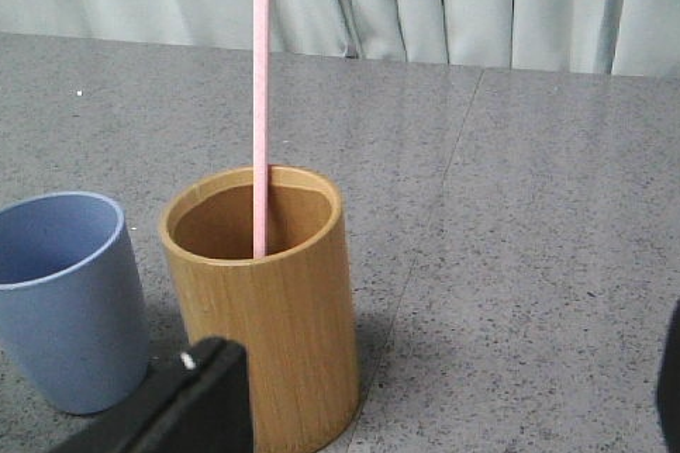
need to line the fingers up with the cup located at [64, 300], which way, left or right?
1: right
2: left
2: left
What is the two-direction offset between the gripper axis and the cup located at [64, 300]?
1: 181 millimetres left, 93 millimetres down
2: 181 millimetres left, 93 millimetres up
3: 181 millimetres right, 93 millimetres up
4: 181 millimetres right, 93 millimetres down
1: 181 millimetres left, 93 millimetres down
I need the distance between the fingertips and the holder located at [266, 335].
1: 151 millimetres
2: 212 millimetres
2: 212 millimetres
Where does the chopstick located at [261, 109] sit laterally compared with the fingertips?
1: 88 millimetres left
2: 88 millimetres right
1: 88 millimetres left
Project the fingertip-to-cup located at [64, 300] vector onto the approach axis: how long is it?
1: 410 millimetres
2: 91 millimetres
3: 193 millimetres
3: 193 millimetres
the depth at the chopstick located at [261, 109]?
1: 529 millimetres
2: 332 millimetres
2: 332 millimetres
